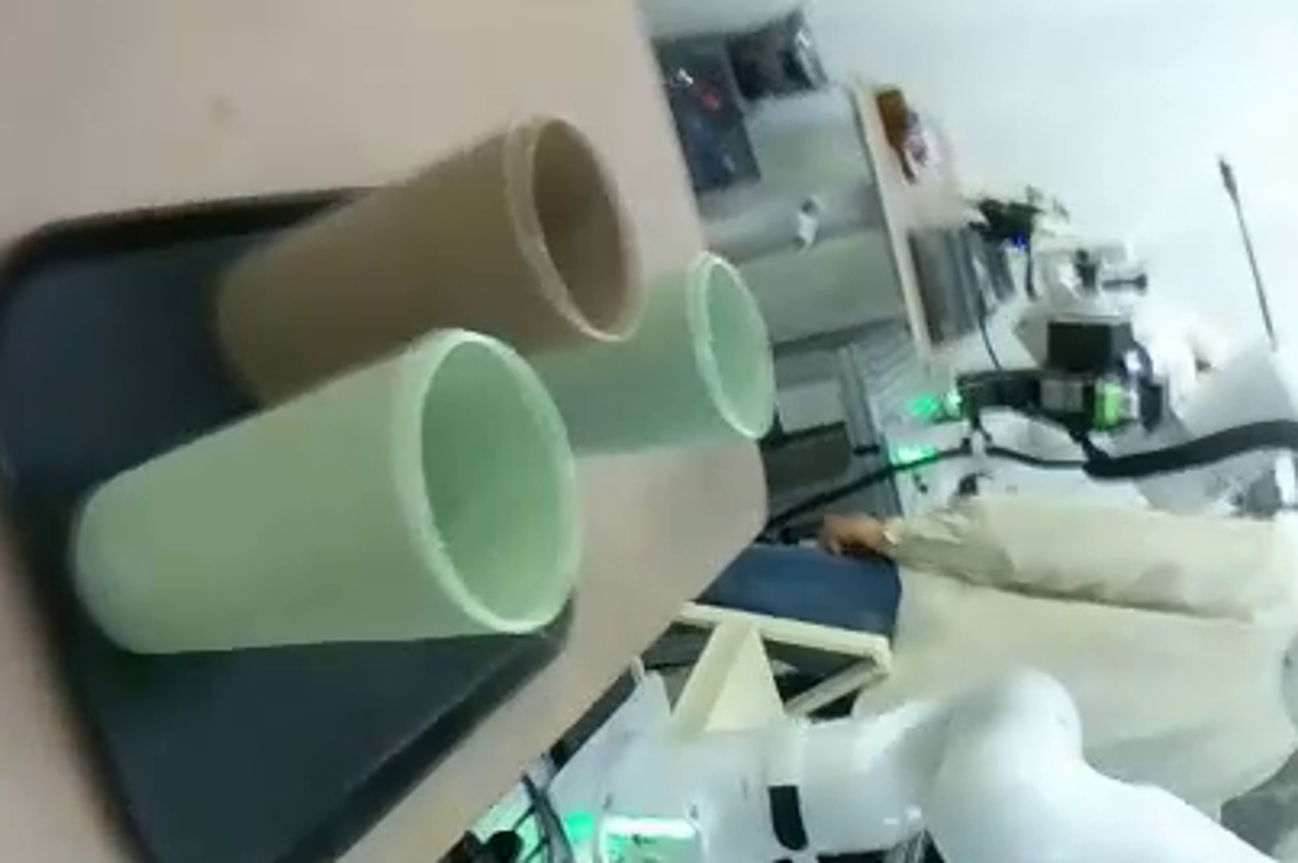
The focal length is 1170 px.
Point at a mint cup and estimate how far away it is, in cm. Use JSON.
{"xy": [394, 503], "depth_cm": 29.0}
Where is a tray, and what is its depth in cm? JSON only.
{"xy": [246, 761], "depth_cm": 41.4}
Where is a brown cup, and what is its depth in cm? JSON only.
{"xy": [504, 243], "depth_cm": 37.7}
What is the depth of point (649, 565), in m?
0.77
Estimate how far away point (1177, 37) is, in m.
2.54
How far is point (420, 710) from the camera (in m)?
0.52
